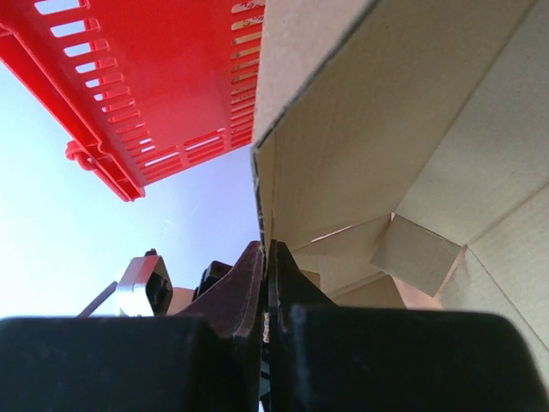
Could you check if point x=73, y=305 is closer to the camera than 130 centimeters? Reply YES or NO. YES
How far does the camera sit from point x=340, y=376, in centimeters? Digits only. 3.0
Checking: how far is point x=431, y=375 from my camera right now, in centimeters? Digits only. 3.1
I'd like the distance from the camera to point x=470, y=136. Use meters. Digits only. 0.166
